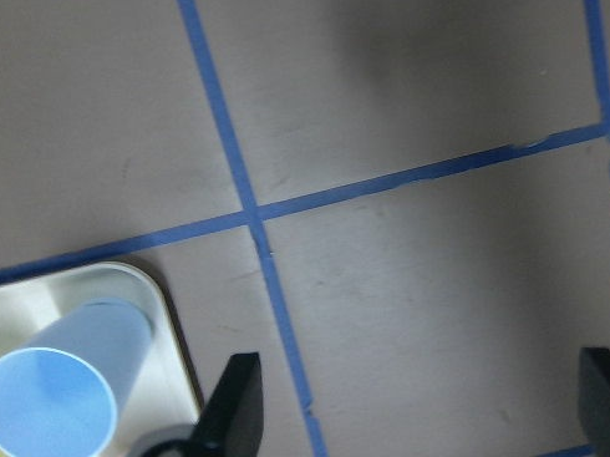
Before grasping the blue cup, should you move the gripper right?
no
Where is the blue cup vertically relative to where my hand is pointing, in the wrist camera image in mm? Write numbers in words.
one hundred five millimetres down
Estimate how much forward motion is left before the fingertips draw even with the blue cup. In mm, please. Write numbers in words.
one hundred seventy-two millimetres
